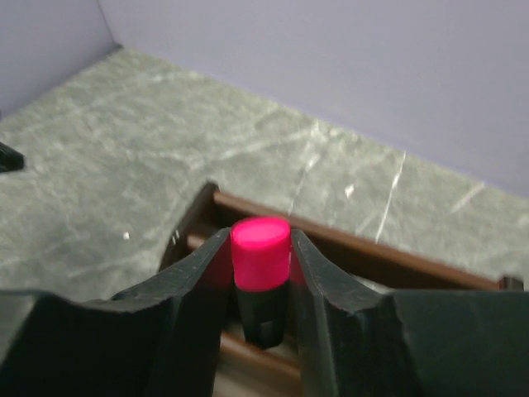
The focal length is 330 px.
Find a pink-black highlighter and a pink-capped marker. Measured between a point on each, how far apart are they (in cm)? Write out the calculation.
Pink-black highlighter: pixel (260, 274), depth ≈ 13.3 cm
Pink-capped marker: pixel (260, 249), depth ≈ 12.9 cm
Offset across the image ≈ 1.1 cm
Depth offset = 13.3 − 12.9 = 0.4 cm
Total distance = √(offset across the image² + depth offset²) = √(1.1² + 0.4²) = 1.2 cm
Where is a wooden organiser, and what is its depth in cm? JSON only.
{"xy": [355, 243], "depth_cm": 18.7}
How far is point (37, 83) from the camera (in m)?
0.556
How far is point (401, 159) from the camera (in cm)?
39.7
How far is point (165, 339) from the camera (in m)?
0.066
